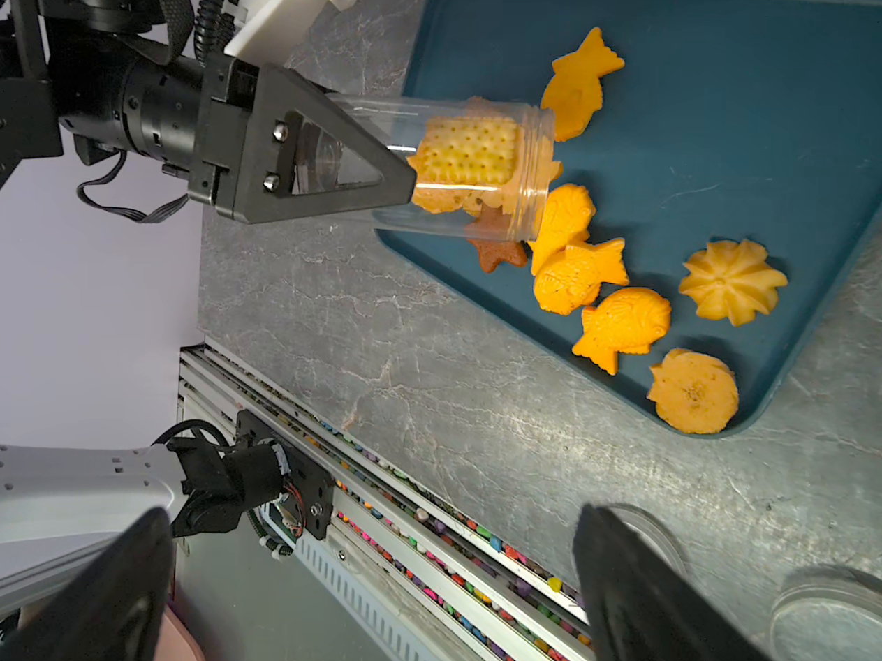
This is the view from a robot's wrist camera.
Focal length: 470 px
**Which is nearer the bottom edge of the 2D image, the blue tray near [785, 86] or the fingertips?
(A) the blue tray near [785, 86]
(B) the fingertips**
B

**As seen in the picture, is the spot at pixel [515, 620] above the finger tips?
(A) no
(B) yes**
A

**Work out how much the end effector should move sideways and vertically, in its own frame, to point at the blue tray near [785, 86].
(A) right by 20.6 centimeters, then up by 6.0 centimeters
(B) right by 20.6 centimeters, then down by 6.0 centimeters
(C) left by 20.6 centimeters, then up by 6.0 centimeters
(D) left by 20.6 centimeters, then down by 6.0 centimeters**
A

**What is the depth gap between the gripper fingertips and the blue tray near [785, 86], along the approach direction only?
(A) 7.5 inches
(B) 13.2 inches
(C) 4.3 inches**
A

